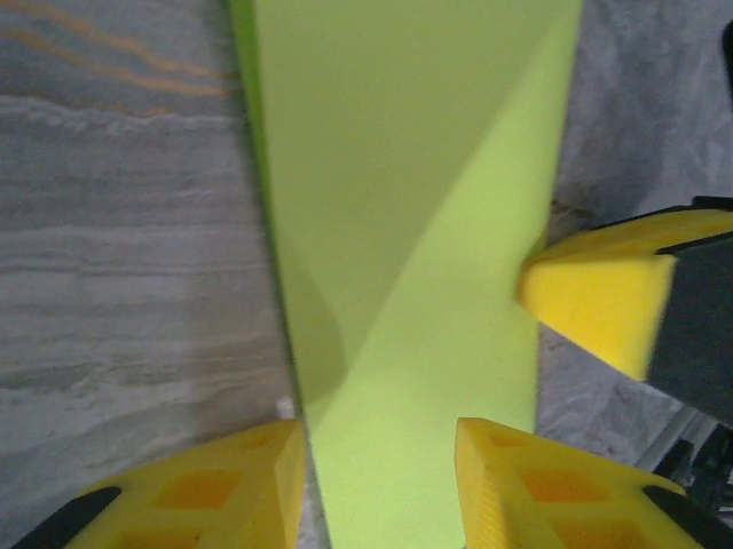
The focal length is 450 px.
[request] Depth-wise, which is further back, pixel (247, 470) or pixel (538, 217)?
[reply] pixel (538, 217)
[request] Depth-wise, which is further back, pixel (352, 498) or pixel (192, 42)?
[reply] pixel (352, 498)
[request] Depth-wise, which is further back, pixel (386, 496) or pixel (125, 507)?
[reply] pixel (386, 496)
